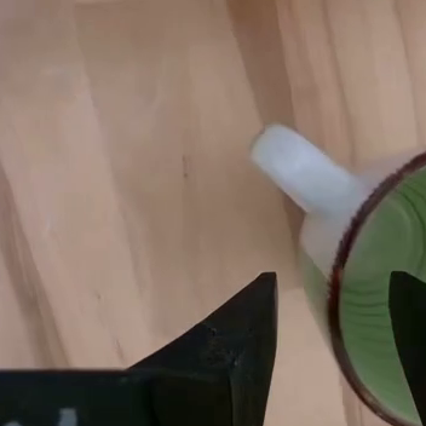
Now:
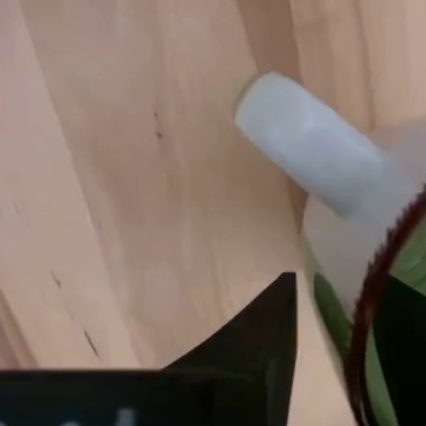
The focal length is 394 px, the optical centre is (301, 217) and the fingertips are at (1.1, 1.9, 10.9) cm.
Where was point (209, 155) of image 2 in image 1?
[224, 189]
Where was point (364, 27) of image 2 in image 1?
[346, 91]
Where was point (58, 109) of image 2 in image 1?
[110, 155]
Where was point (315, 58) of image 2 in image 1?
[307, 114]
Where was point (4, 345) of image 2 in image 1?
[44, 349]
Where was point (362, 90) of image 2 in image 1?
[345, 136]
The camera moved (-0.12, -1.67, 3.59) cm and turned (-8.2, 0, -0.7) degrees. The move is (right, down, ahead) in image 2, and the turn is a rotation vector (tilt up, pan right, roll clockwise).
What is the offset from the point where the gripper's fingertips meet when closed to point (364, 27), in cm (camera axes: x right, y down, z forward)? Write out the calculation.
In image 1: (346, 91)
Lens distortion: small, but the point shifts too little to triangulate reliably
Estimated depth: about 15.9 cm
Right of the camera = (x - centre x) * depth / focal length = (364 - 301) * 15.9 / 394 = 2.5 cm
Down from the camera = (y - centre y) * depth / focal length = (27 - 217) * 15.9 / 394 = -7.7 cm
Offset = (right, down, depth) - fingertips = (2.5, -7.7, 15.9) - (1.1, 1.9, 10.9) = (1.4, -9.6, 5.0) cm
Would closing now pinch that exact spot? no
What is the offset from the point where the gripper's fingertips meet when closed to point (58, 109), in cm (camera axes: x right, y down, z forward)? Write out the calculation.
In image 1: (110, 155)
Lens distortion: small
With the camera's turn undone = (110, 155) rotated by (8.2, 0, 0.7) degrees = (105, 93)
Shift in x = 105 - 58 = 47 px
Pixels from centre = 105 - 301 = -196 px
Depth = (focal length * move right - pixels from centre * move ahead) / shift = (394 * (-0.12) - (-196) * 3.59) / 47 = (-47.28 - (-703.64)) / 47 = 656.36 / 47 = 14.0 cm
Right of the camera = (x - centre x) * depth / focal length = (58 - 301) * 14.0 / 394 = -8.6 cm
Down from the camera = (y - centre y) * depth / focal length = (109 - 217) * 14.0 / 394 = -3.8 cm
Offset = (right, down, depth) - fingertips = (-8.6, -3.8, 14.0) - (1.1, 1.9, 10.9) = (-9.7, -5.7, 3.1) cm
Would closing now pinch that exact spot? no
